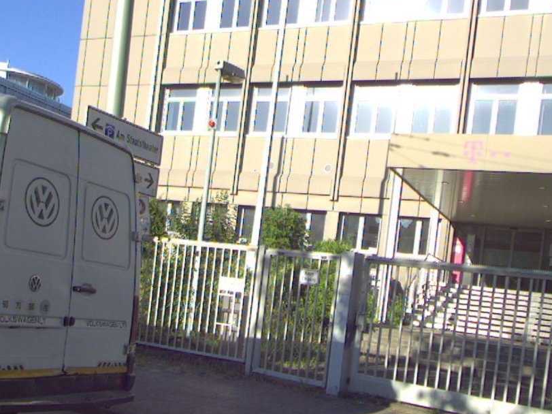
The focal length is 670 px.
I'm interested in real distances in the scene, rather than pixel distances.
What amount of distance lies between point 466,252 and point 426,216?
6.84 ft

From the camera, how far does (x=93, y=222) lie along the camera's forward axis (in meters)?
5.37

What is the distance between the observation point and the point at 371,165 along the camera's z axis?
2799 centimetres

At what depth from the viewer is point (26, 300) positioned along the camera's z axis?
183 inches

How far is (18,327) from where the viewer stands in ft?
15.0

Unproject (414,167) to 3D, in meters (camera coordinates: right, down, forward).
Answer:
(3.39, -0.90, 17.07)

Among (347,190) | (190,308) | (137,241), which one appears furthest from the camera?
(347,190)

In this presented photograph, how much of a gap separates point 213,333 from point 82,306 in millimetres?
6818

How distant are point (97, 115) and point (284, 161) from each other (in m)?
19.6

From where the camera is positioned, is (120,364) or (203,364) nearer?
(120,364)

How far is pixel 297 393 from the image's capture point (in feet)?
30.9

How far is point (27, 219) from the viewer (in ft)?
15.5

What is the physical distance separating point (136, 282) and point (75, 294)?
768mm

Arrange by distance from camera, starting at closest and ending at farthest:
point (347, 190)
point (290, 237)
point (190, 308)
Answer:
point (190, 308)
point (290, 237)
point (347, 190)

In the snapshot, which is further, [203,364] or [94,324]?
[203,364]

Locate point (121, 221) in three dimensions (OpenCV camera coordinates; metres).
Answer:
(-1.32, 0.12, 5.70)

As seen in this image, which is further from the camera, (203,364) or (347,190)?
(347,190)

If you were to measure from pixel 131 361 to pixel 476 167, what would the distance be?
12501mm

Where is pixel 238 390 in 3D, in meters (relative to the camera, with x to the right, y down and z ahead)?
(-0.53, 2.44, 9.09)

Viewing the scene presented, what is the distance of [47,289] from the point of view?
191 inches

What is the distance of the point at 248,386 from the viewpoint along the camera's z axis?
31.3 feet

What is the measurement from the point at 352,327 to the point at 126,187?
4.86 metres

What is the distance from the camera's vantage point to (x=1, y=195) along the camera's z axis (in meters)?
4.55
